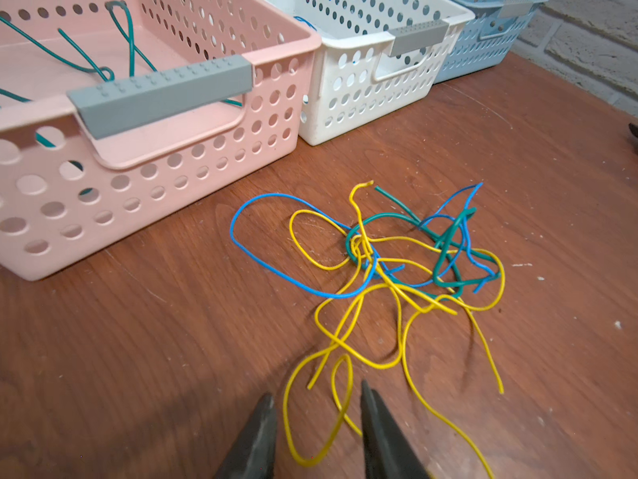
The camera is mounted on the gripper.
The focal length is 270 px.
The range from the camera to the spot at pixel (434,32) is twenty-three centimetres.
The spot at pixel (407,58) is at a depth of twenty-seven centimetres.
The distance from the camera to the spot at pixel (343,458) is twelve centimetres.
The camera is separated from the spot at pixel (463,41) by thirty-two centimetres.
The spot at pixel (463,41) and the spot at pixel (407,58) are eleven centimetres apart.
